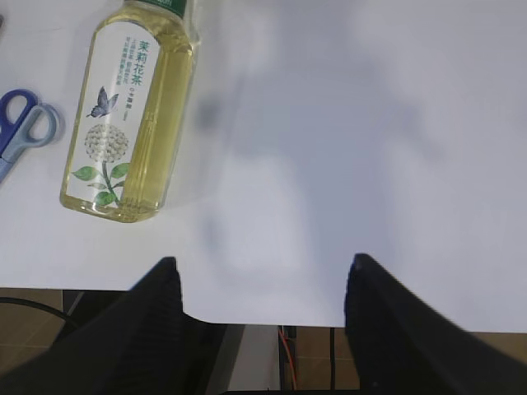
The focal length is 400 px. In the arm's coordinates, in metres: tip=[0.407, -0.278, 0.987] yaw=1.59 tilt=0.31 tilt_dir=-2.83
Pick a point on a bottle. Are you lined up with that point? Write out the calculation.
Bottle: at (123, 148)
Where the gripper would land: (280, 182)
Offset right in the picture ≈ -0.099 m
Offset up in the picture ≈ 0.030 m
Picture right, in the arm's axes = (cos(yaw), sin(yaw)) = (cos(1.59), sin(1.59)) = (-0.019, 1.000)
Picture up, in the arm's axes = (-sin(yaw), cos(yaw)) = (-1.000, -0.019)
Move = offset right × picture right + offset up × picture up = -0.099 × (-0.019, 1.000) + 0.030 × (-1.000, -0.019) = (-0.028, -0.100) m
Goal = tip + move = (0.407, -0.278) + (-0.028, -0.100) = (0.379, -0.378) m
Length of the move = √((-0.028)² + (-0.100)²) = 0.104 m
Lined up (within 0.02 m)? 0.104 ≥ 0.02, so no
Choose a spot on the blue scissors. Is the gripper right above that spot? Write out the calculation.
Blue scissors: at (15, 137)
Where the gripper would land: (280, 182)
Offset right in the picture ≈ -0.210 m
Offset up in the picture ≈ 0.036 m
Picture right, in the arm's axes = (cos(yaw), sin(yaw)) = (cos(1.59), sin(1.59)) = (-0.019, 1.000)
Picture up, in the arm's axes = (-sin(yaw), cos(yaw)) = (-1.000, -0.019)
Move = offset right × picture right + offset up × picture up = -0.210 × (-0.019, 1.000) + 0.036 × (-1.000, -0.019) = (-0.032, -0.211) m
Goal = tip + move = (0.407, -0.278) + (-0.032, -0.211) = (0.375, -0.489) m
Length of the move = √((-0.032)² + (-0.211)²) = 0.213 m
Lined up (within 0.02 m)? 0.213 ≥ 0.02, so no
